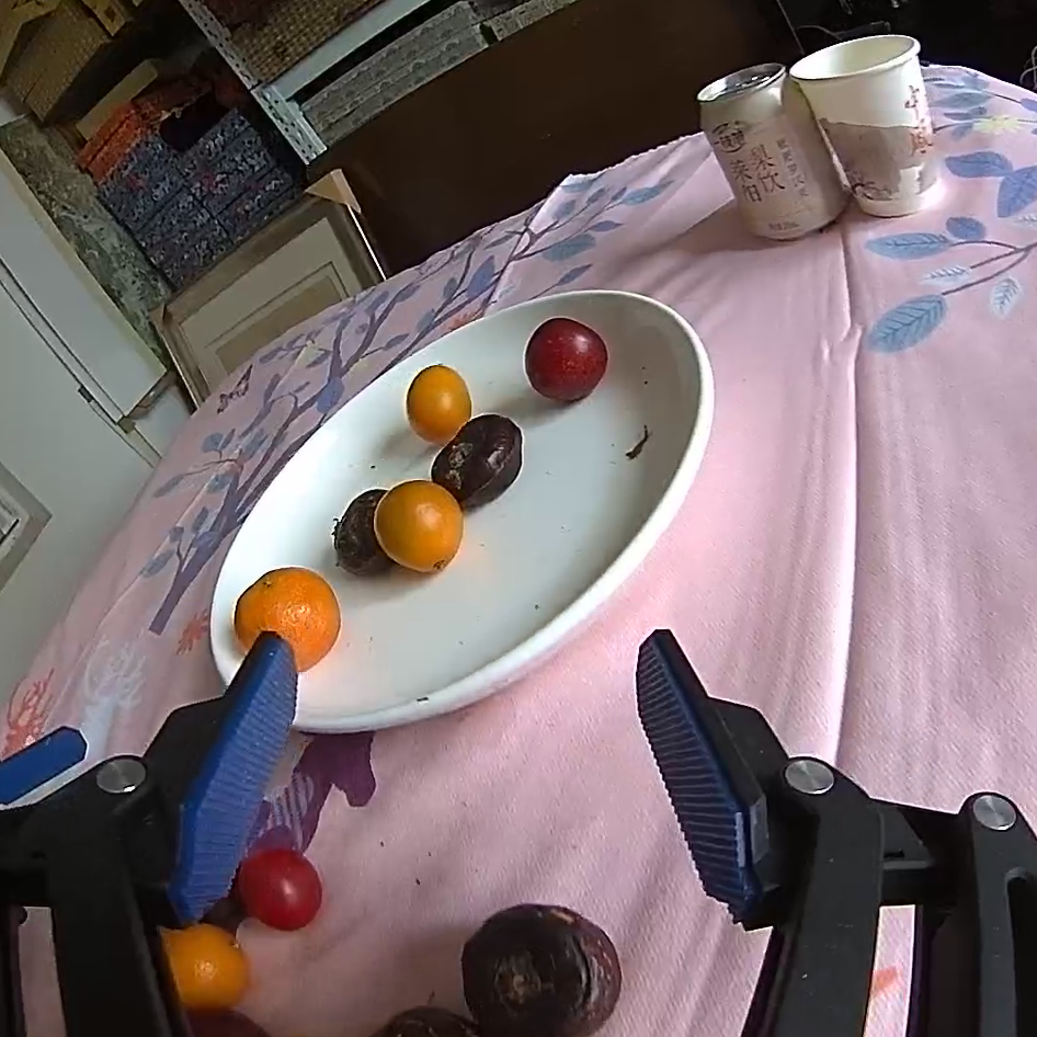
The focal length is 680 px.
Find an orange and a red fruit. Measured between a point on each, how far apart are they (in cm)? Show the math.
Orange: pixel (291, 603), depth ≈ 26.6 cm
Red fruit: pixel (565, 355), depth ≈ 30.4 cm
Gap across the image ≈ 15.8 cm
Depth gap = 30.4 − 26.6 = 3.8 cm
Total distance = √(gap across the image² + depth gap²) = √(15.8² + 3.8²) = 16.3 cm
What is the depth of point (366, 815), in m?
0.218
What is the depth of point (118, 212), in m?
1.478
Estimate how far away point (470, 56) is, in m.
1.048
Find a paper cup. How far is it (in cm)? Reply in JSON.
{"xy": [863, 88], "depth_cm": 23.7}
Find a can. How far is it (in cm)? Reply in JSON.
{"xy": [772, 152], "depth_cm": 29.5}
